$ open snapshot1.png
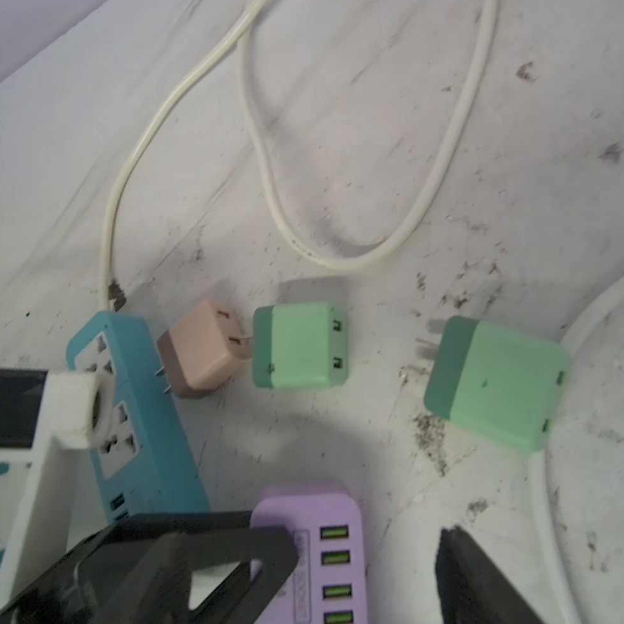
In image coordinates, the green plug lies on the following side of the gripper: right.
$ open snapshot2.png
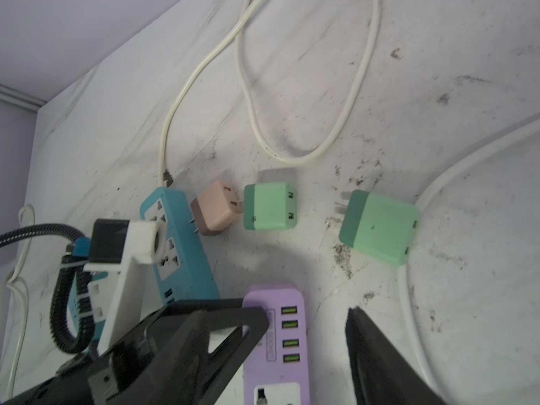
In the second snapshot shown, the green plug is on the right.
